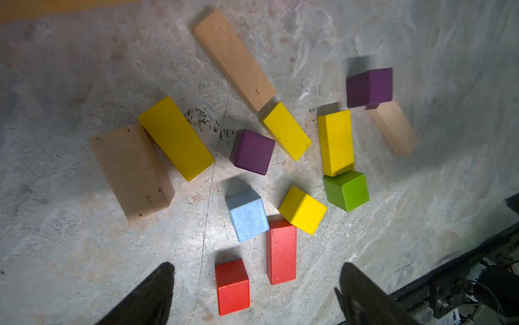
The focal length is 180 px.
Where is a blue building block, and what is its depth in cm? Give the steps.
Position in the image: (246, 203)
Edges: (232, 219), (264, 209)
Size in pixels = √((264 − 232)² + (219 − 209)²) = 34 px
Physical size ≈ 2.9 cm
Distance = focal length × physical size / size in pixels = 180 × 2.9 / 34 = 15.4 cm
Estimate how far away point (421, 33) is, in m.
0.217
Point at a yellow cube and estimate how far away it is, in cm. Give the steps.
Position in the image: (165, 122)
Edges: (162, 150), (192, 127)
Size in pixels = √((192 − 162)² + (150 − 127)²) = 38 px
Physical size ≈ 2.8 cm
Distance = focal length × physical size / size in pixels = 180 × 2.8 / 38 = 13.3 cm
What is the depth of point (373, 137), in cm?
22.2
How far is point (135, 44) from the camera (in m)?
0.140
